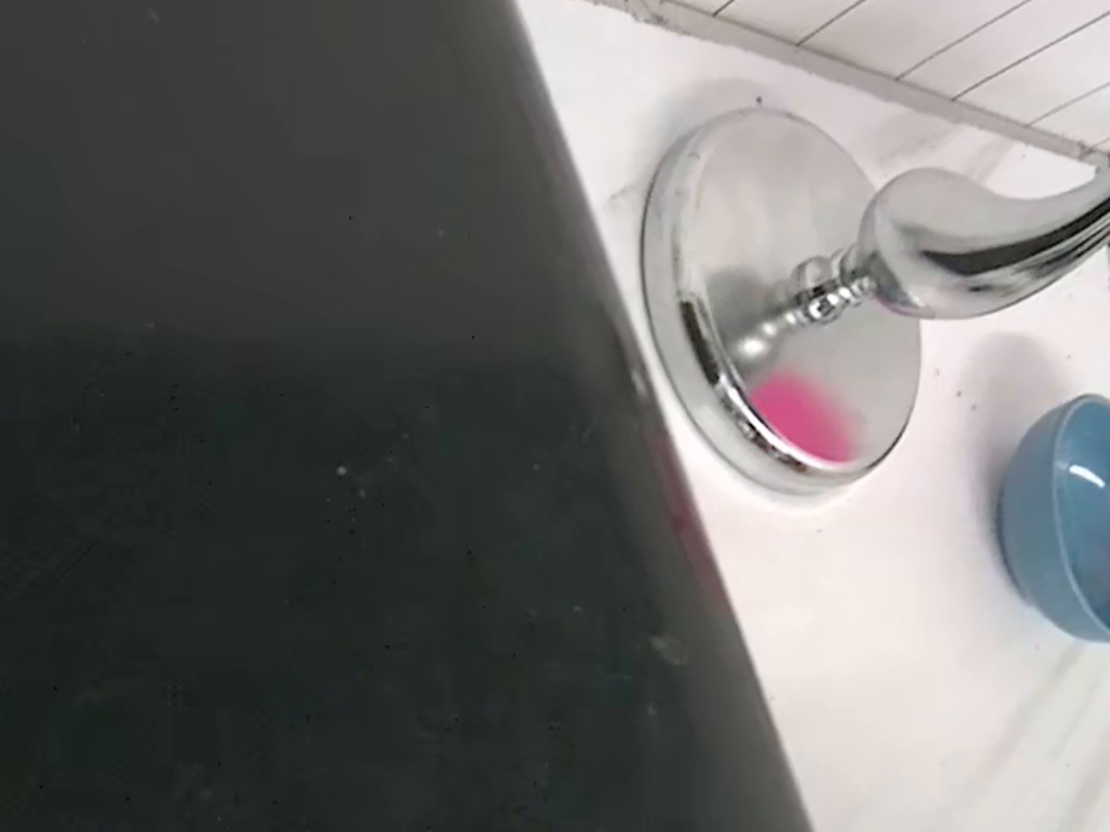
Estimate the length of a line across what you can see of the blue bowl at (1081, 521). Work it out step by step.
Actual size ≈ 11.7 cm
Opposite edges: (1081, 398), (1081, 637)
Apparent size = 637 - 398 = 239 px
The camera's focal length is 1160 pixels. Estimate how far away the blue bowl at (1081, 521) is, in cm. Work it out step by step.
Distance from the camera = focal length * actual size / apparent size = 1160 * 11.7 / 239 = 56.8 cm
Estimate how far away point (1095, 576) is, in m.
0.612
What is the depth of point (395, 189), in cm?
16.4
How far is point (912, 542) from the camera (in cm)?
55.0
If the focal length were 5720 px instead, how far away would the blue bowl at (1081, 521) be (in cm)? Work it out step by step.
Distance from the camera = focal length * actual size / apparent size = 5720 * 11.7 / 239 = 280.0 cm
